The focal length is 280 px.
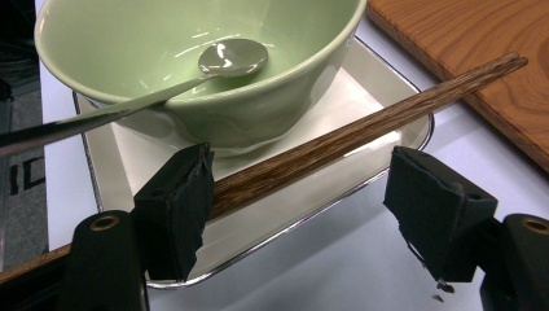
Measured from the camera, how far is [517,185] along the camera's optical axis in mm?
126

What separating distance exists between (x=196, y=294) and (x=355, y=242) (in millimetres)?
68

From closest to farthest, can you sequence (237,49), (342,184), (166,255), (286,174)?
(166,255) < (286,174) < (342,184) < (237,49)

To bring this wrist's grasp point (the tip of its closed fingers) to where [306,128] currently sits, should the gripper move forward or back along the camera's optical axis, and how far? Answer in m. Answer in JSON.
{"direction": "forward", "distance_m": 0.033}

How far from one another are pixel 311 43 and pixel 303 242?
3.87 inches

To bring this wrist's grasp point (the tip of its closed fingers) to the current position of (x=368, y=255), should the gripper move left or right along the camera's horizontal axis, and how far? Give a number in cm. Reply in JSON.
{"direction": "right", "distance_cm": 2.9}

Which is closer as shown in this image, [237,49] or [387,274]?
[387,274]

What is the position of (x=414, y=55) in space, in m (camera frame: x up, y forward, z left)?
(0.058, 0.161, -0.081)

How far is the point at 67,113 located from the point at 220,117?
0.139 meters

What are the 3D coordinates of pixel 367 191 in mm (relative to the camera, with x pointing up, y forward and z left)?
(-16, 129, -42)

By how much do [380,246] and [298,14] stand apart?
0.120 meters

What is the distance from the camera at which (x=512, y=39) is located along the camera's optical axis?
0.168 metres

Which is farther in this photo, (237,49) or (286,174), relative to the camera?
(237,49)

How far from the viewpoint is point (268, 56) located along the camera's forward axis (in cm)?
15.9

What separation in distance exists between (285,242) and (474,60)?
15.1 centimetres

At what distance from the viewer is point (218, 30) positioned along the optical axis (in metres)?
0.164

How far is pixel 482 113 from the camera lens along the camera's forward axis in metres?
0.138

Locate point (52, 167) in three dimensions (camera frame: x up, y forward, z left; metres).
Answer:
(-0.006, 0.147, 0.118)

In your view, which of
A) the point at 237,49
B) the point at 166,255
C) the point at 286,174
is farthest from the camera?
the point at 237,49

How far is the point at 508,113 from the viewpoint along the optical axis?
141mm

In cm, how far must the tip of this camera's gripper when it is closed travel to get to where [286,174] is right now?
0.7

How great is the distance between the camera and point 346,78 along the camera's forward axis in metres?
0.163

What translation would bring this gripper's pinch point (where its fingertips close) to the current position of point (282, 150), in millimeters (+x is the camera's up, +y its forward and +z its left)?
(10, 27, 5)

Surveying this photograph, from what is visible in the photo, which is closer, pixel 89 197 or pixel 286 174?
pixel 286 174

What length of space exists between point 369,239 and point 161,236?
8.7 cm

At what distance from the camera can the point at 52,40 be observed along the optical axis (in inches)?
3.84

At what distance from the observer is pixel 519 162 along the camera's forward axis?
131mm
